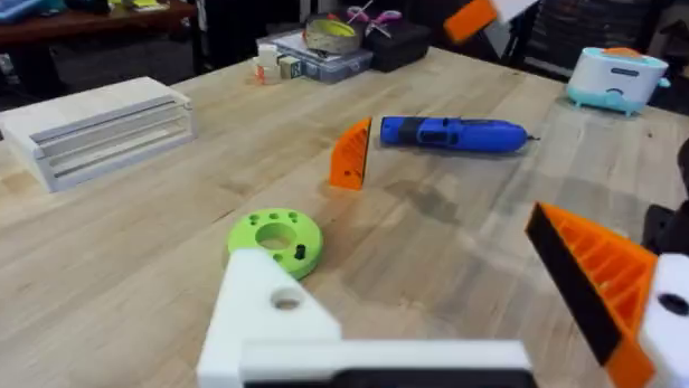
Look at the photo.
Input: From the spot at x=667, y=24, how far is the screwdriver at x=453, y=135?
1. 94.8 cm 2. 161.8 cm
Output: 2
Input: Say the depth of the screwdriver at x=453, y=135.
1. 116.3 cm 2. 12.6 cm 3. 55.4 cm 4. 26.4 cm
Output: 3
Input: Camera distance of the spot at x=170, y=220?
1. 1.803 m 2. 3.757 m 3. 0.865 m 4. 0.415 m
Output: 4
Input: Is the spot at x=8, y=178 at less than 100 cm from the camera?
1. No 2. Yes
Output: 2
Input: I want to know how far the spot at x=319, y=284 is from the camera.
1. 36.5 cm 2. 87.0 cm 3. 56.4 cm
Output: 1
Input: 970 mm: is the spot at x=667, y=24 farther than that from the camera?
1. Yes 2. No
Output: 1
